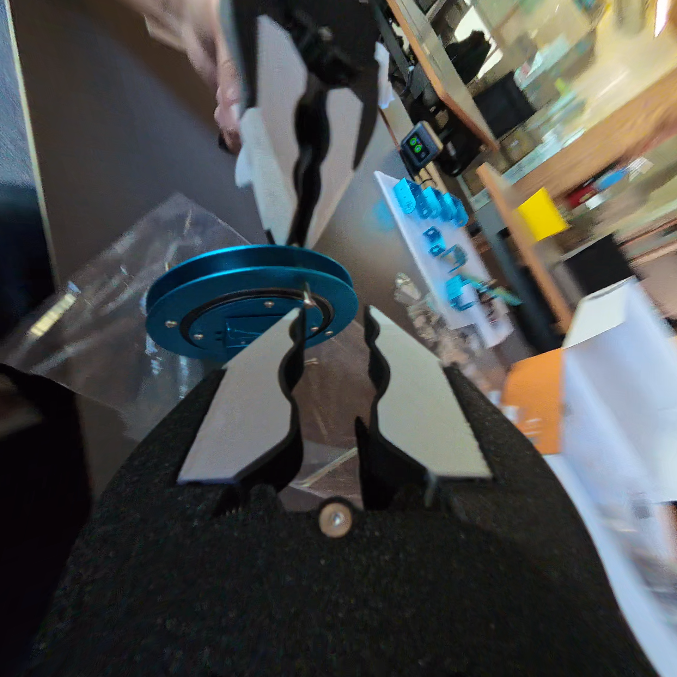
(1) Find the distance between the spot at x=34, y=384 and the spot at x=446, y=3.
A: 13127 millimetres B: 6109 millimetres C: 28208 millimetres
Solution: B
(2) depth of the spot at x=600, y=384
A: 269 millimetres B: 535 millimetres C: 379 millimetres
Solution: B
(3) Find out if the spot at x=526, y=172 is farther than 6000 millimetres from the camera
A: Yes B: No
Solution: B
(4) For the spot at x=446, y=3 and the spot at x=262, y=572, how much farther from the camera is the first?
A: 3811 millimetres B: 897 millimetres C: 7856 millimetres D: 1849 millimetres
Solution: A
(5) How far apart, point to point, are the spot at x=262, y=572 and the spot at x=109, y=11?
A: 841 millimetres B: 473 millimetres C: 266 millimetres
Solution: B
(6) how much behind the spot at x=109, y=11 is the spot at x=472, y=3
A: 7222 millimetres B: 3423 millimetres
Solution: B
